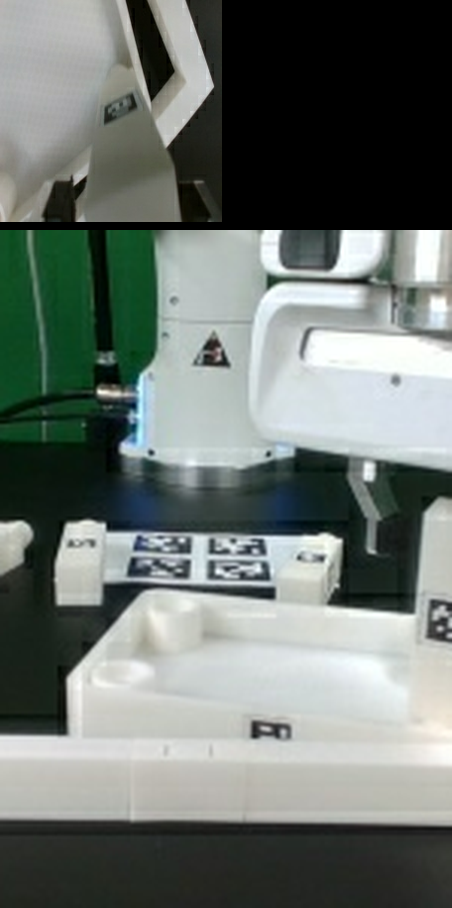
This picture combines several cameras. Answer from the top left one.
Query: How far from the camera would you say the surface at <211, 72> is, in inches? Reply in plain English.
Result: The distance between the lens and the surface at <211, 72> is 7 inches.
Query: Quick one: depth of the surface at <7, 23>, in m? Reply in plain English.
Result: The surface at <7, 23> lies at roughly 0.17 meters from the camera.
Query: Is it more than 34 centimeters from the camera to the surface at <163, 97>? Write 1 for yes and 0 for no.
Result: 0
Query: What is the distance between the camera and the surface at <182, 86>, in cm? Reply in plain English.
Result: From the viewpoint of this photo, the surface at <182, 86> is 16 centimeters away.
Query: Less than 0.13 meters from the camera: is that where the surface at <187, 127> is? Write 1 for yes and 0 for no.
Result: 0
